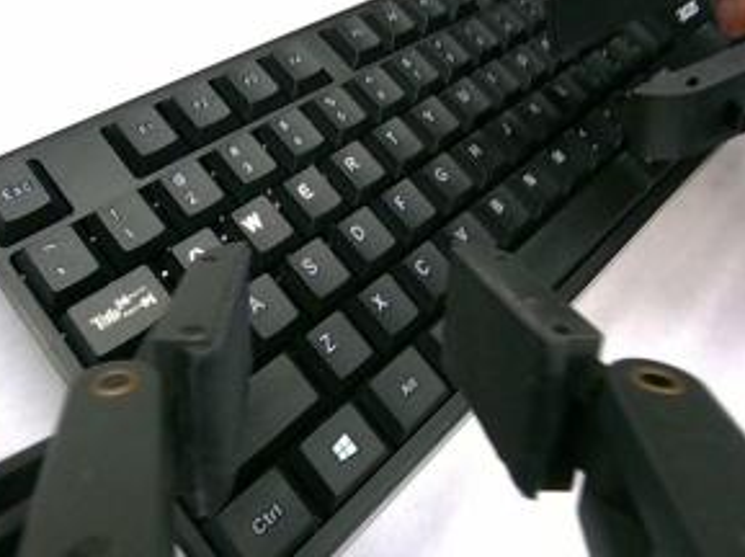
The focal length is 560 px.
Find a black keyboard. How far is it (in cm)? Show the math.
Position in the image: (400, 135)
Opposite edges: (280, 39), (448, 430)
Apparent size = √((448 − 280)² + (430 − 39)²) = 426 px
Physical size ≈ 13.3 cm
Depth = focal length × physical size / apparent size = 560 × 13.3 / 426 = 17.5 cm
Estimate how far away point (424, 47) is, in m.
0.203
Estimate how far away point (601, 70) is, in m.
0.225
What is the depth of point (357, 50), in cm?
19.1
